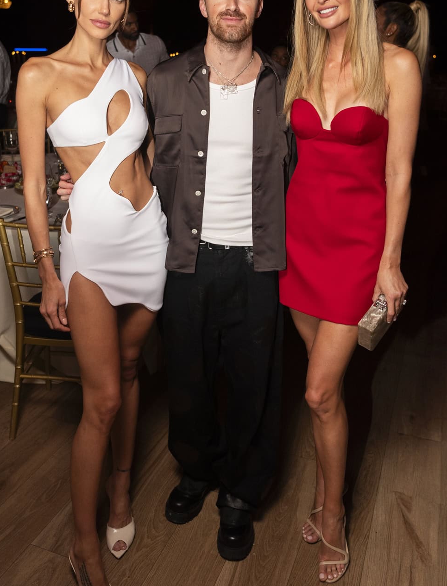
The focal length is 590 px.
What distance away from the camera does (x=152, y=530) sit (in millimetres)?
2170

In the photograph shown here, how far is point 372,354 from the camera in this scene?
348 centimetres

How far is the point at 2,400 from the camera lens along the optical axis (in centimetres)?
296

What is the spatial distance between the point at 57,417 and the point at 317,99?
1898 mm

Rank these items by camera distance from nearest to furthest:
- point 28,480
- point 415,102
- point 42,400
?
point 415,102, point 28,480, point 42,400

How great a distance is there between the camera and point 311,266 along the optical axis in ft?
6.14

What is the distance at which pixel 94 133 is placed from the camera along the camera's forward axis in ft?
5.40

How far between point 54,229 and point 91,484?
3.21 feet

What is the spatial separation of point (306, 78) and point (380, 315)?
0.76 meters

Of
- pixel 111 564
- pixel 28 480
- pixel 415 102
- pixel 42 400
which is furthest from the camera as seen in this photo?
pixel 42 400

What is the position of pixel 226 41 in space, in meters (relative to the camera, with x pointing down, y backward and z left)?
(-0.74, -1.74, -0.01)

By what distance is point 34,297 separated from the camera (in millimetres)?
2810

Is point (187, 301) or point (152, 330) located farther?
point (152, 330)

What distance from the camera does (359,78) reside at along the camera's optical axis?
5.51 ft

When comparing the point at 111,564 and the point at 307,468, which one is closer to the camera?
the point at 111,564

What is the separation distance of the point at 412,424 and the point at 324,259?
1351 mm

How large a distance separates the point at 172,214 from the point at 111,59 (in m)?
0.50

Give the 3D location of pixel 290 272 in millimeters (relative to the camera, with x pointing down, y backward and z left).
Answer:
(-68, -1937, -218)

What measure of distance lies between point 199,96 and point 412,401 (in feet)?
6.44

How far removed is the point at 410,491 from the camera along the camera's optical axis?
2.37 metres

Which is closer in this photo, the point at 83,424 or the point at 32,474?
the point at 83,424

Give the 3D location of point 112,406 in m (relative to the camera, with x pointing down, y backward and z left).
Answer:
(0.34, -1.80, 0.33)

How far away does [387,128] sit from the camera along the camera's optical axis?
1.73 meters
